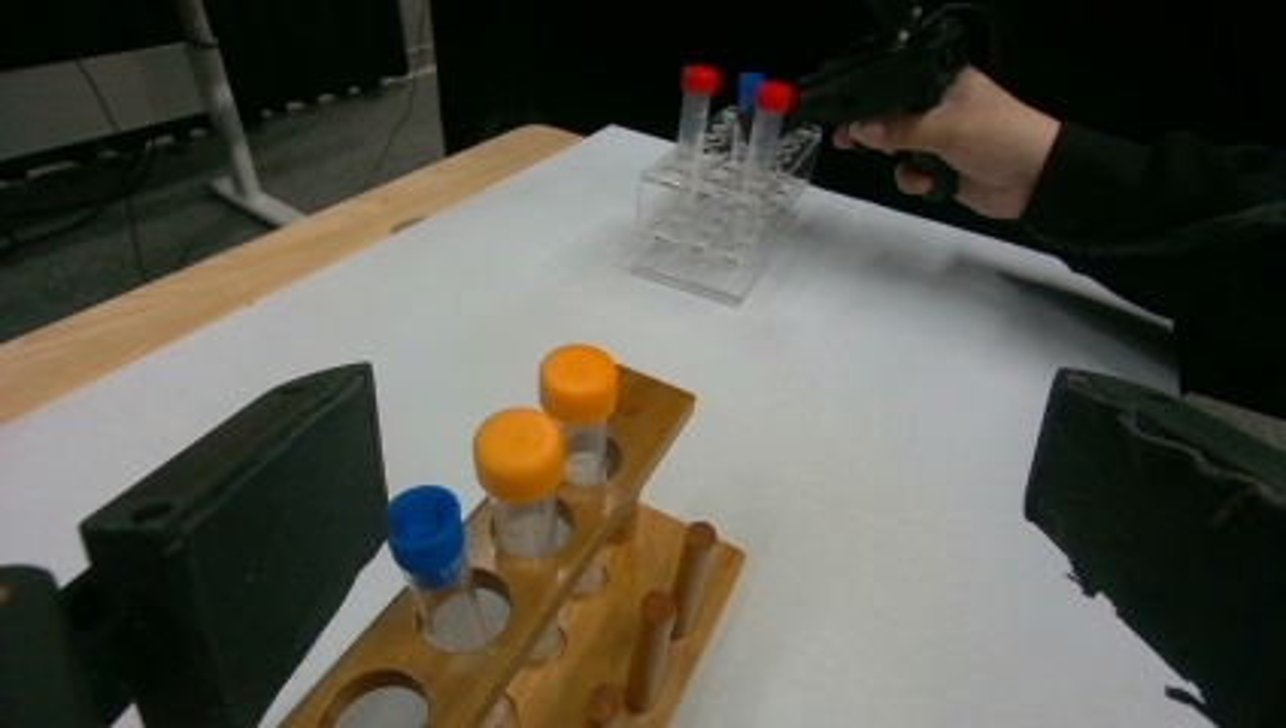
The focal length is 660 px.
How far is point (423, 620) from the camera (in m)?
0.15
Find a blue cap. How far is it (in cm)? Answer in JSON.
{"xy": [426, 529], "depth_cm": 13.6}
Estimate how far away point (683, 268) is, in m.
0.45
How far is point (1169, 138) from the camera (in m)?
0.38
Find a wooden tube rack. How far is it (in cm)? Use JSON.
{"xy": [541, 577], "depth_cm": 17.1}
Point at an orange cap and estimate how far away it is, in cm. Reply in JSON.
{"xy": [517, 438], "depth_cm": 15.4}
